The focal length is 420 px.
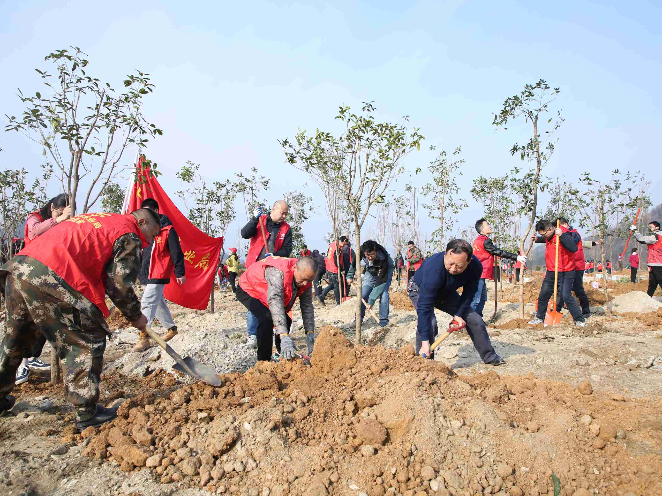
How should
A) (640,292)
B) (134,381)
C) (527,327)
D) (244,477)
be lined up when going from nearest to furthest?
(244,477) → (134,381) → (527,327) → (640,292)

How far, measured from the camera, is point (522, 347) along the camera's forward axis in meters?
5.27

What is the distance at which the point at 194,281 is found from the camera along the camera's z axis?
6.62 metres

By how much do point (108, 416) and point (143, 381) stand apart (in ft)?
3.83

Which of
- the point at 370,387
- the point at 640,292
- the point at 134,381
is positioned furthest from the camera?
the point at 640,292

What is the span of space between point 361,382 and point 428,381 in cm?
52

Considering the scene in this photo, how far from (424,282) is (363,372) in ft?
3.21

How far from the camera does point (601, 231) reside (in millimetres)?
7762

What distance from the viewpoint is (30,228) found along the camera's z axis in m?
3.80

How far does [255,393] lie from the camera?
305 cm

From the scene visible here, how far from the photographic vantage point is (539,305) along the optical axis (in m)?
6.62

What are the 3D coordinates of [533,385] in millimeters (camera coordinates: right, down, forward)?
(1573, 1065, 3247)

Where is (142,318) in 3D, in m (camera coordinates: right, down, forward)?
(-1.31, 0.50, 3.00)

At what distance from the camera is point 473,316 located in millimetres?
4086

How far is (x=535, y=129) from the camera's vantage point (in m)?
6.72

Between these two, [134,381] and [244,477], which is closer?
[244,477]

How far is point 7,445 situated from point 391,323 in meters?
5.79

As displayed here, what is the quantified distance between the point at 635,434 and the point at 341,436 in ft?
5.78

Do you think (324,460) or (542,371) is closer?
(324,460)

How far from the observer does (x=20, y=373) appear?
11.9 feet

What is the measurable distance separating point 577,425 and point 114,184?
17.3 meters

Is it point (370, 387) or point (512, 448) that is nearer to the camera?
point (512, 448)

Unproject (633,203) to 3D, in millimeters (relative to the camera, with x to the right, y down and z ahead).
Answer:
(5544, -817, 7628)
